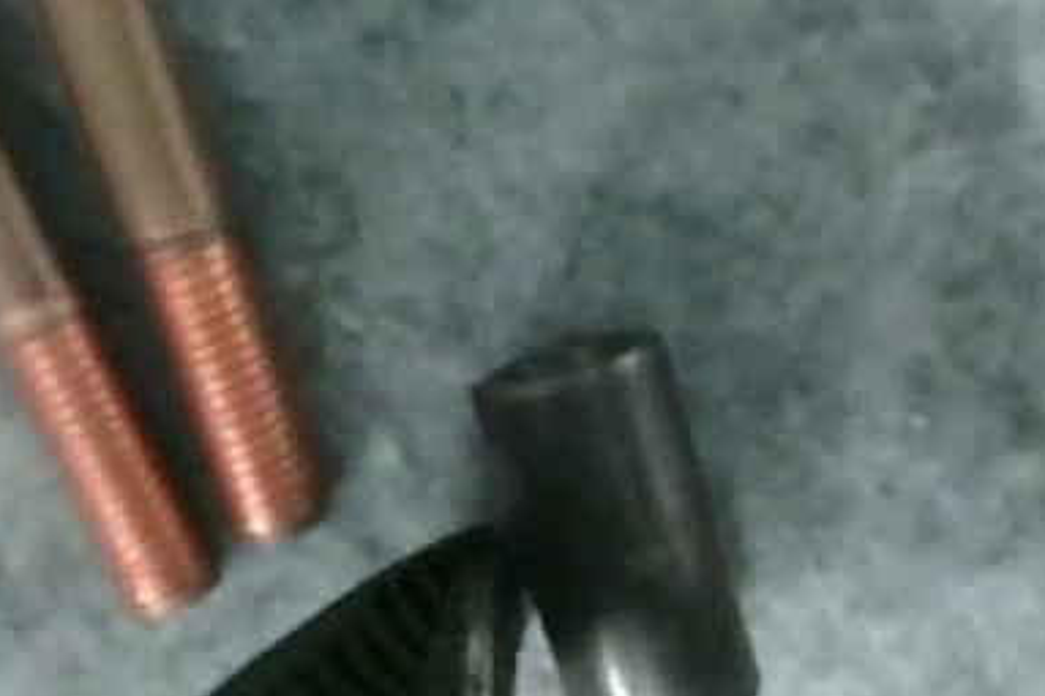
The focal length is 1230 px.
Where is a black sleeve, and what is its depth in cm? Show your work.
Location: (615, 544)
Endpoints: (522, 580), (721, 513)
Size in pixels = √((721 - 522)² + (580 - 513)²) = 210 px
Physical size ≈ 1.9 cm
Distance = focal length × physical size / size in pixels = 1230 × 1.9 / 210 = 11.1 cm
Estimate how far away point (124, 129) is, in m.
0.103
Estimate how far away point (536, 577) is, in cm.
11.3
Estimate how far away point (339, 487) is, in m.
0.117
